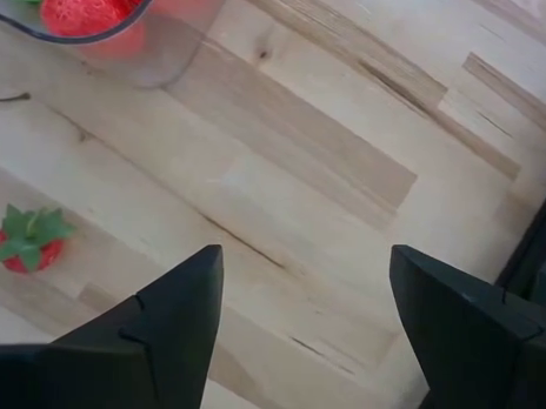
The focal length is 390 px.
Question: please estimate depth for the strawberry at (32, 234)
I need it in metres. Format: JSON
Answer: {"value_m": 0.201}

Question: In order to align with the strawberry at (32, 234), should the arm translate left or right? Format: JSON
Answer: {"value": "left"}

